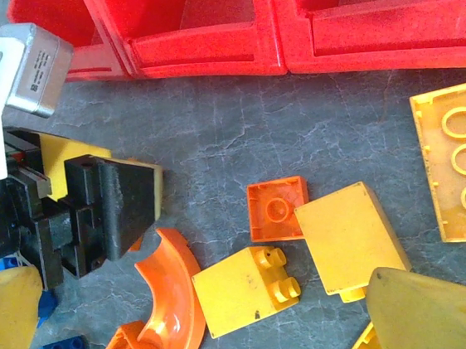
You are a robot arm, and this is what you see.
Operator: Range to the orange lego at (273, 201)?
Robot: It's about 174 millimeters away.
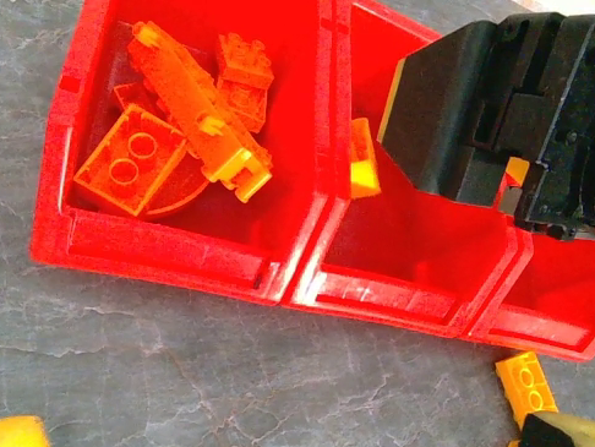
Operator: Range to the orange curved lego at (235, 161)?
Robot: It's about 217 millimeters away.
